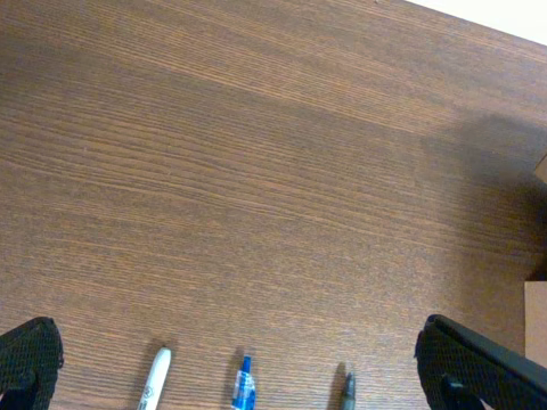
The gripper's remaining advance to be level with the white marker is 10.5 cm.
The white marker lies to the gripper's left.
